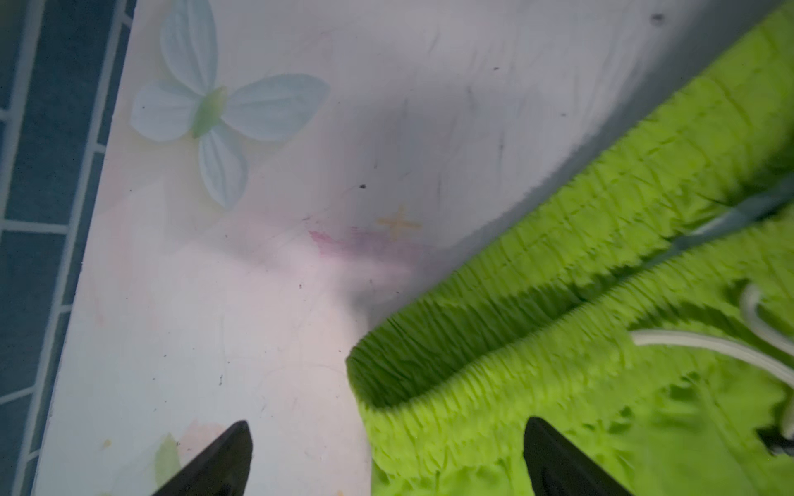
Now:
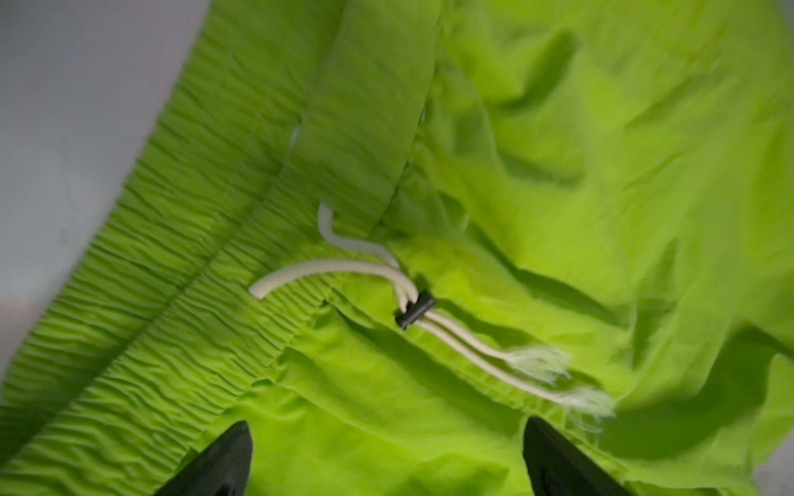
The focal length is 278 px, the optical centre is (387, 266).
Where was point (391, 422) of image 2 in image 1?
out of view
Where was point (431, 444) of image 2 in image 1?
out of view
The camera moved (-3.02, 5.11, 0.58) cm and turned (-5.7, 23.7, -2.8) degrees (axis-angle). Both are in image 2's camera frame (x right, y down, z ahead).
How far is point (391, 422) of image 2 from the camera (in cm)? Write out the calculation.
In image 1: out of view, so can't triangulate
Depth by eye ≈ 14.6 cm
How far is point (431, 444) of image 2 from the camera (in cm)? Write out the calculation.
In image 1: out of view, so can't triangulate
Depth by eye ≈ 15.1 cm
